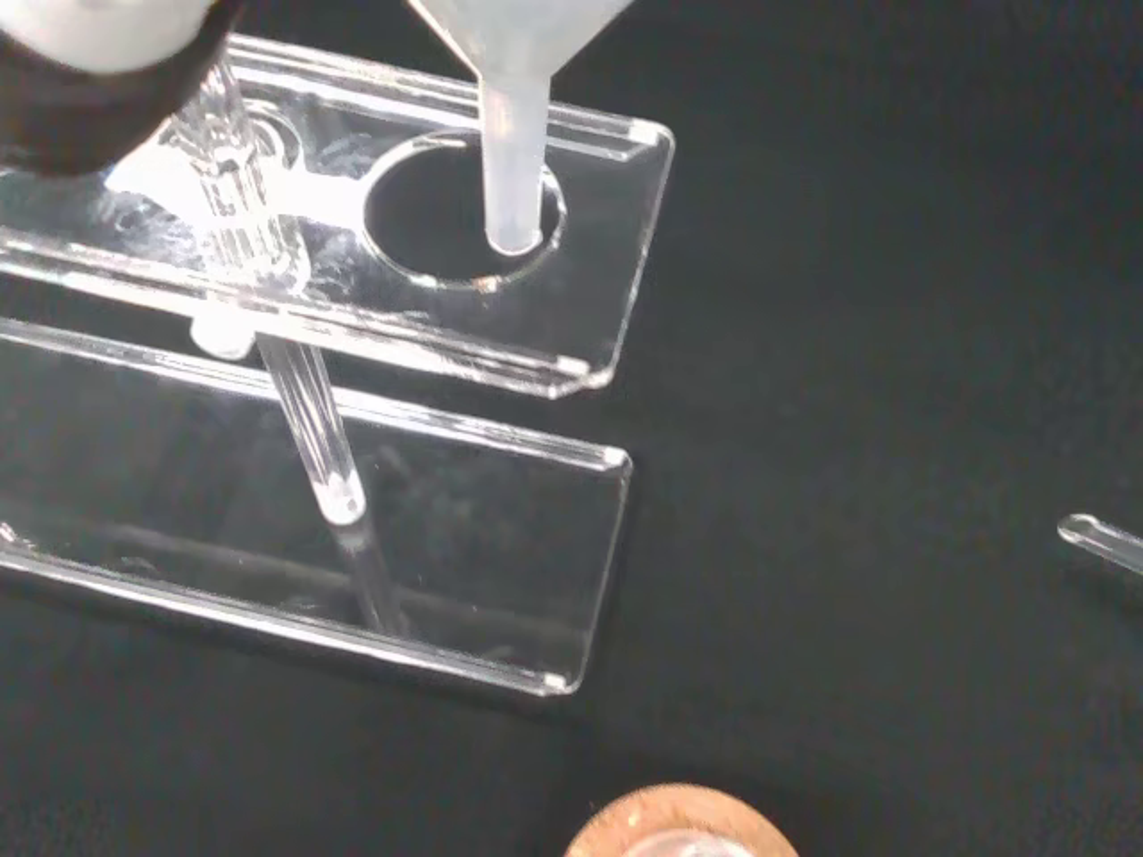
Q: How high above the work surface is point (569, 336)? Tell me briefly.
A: It's 17.9 centimeters up.
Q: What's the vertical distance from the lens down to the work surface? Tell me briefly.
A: It's 36.9 centimeters up.
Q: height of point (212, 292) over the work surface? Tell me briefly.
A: It's 17.6 centimeters up.
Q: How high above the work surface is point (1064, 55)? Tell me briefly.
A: Its height is 0.0 centimeters.
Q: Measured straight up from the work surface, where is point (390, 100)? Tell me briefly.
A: Its height is 18.3 centimeters.
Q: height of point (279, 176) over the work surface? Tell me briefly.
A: Its height is 18.0 centimeters.
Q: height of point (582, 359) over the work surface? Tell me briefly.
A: It's 17.8 centimeters up.
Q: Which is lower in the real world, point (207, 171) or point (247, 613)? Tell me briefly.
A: It's point (247, 613).
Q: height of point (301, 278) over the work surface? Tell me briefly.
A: It's 17.7 centimeters up.
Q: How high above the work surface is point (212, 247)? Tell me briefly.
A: Its height is 17.8 centimeters.
